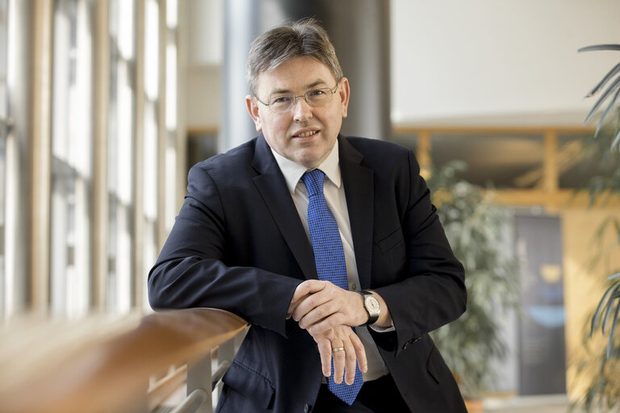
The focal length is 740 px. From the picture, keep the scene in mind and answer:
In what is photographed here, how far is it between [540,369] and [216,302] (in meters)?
8.64

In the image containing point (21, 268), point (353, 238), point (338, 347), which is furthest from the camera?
point (21, 268)

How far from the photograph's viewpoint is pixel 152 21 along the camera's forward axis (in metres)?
9.48

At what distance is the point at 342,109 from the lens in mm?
1927

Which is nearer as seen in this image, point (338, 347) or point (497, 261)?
point (338, 347)

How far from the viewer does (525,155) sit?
10914mm

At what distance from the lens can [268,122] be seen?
72.0 inches

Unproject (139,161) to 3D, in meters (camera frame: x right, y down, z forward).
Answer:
(-1.85, -0.49, 8.07)

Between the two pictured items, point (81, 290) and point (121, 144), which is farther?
point (121, 144)

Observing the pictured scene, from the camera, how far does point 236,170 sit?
1.84 meters

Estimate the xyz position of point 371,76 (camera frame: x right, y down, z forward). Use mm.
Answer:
(299, -631, 3600)

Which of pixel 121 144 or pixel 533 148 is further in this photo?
pixel 533 148

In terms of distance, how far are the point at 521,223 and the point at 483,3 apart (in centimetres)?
297

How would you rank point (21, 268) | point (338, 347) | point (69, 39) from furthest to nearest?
point (69, 39), point (21, 268), point (338, 347)

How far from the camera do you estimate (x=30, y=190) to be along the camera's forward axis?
15.2 ft

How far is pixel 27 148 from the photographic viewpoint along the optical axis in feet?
15.0

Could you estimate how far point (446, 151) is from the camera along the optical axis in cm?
1083

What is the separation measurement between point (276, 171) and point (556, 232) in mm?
8822

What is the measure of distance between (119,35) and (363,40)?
5088mm

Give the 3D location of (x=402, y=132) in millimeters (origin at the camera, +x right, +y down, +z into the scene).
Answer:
(1333, -1065, 10727)

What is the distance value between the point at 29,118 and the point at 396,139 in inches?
272

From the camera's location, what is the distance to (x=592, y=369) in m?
4.64

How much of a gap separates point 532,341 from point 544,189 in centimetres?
255
